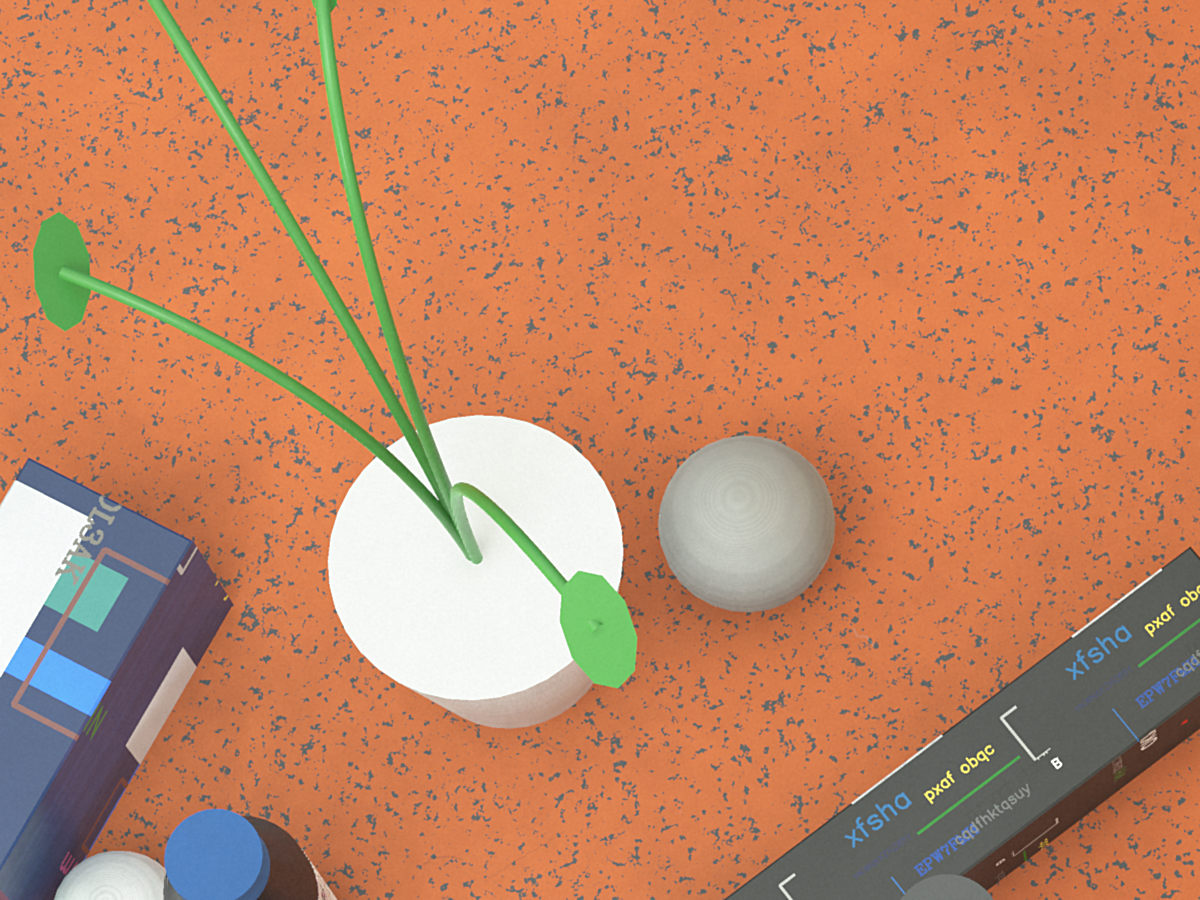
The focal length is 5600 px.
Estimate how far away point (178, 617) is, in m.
1.797
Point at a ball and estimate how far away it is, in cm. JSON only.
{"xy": [746, 524], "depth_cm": 177.1}
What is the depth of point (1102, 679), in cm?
175.8
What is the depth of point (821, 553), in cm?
178.7
